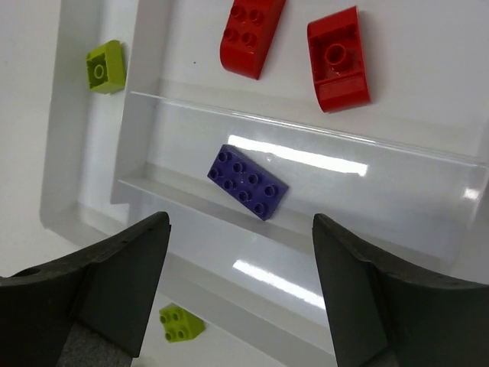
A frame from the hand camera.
### By how much, and which way, is the yellow-green lego at (105, 70) off to the side of the gripper in centimetres?
Roughly 13.9 cm to the left for the yellow-green lego at (105, 70).

### How far is the purple brick from the end of the gripper fingers in centimetres?
It's 8.4 cm.

### Is the yellow-green lego at (105, 70) beyond where the jaws end up after a 9 cm advance along their pointing direction?
yes

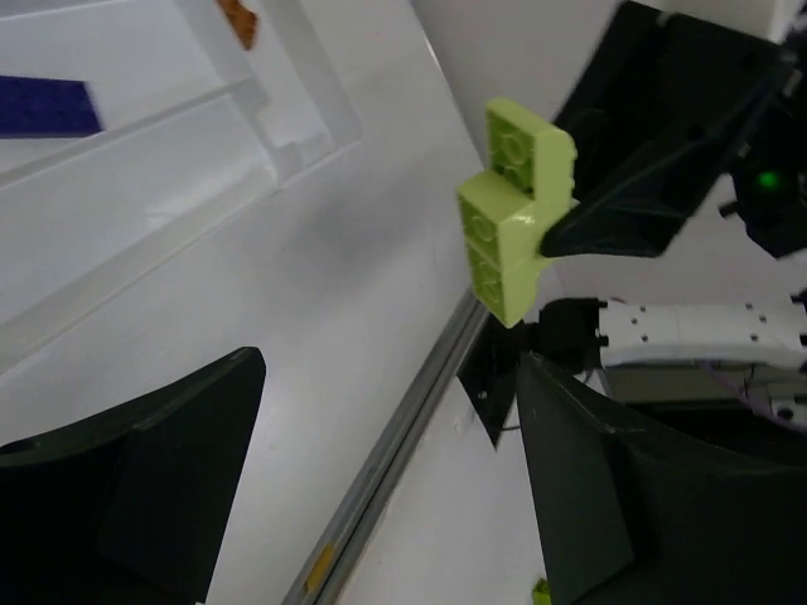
### By how much, and which way, is the yellow-green lego at (513, 201) off to the side of the gripper in centimetres?
Roughly 5.2 cm to the right for the yellow-green lego at (513, 201).

### Is the yellow-green lego at (513, 201) beyond where the jaws end up after a 15 cm advance along their pointing direction?
no

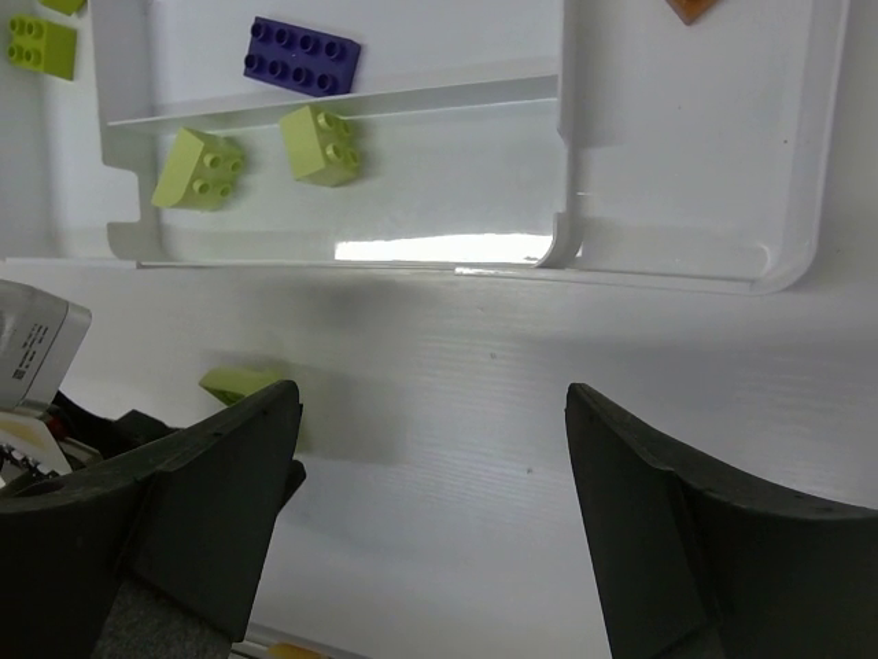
### By how much, and which way, is the yellow-green lego at (202, 170) off to the side of the gripper in centimetres?
Roughly 13.1 cm to the left for the yellow-green lego at (202, 170).

### Is the purple brick beyond where the jaws end up after a 10 cm advance along their pointing direction?
yes

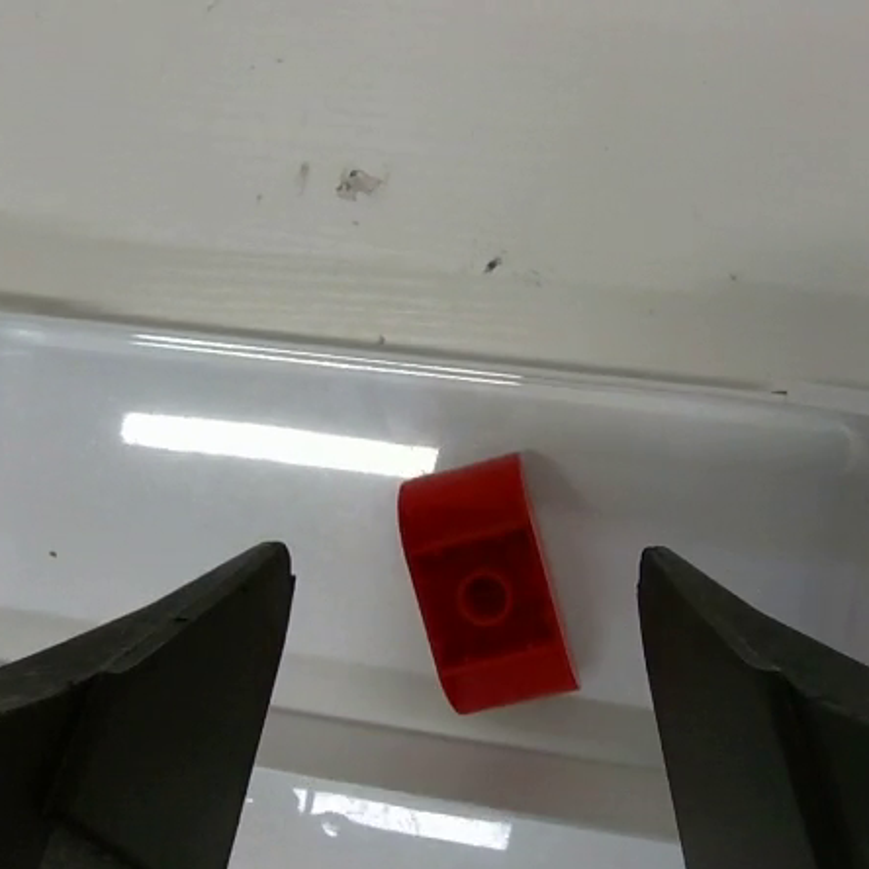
### Is the red lego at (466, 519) beyond where the jaws end up after a 4 cm advance along their pointing direction?
no

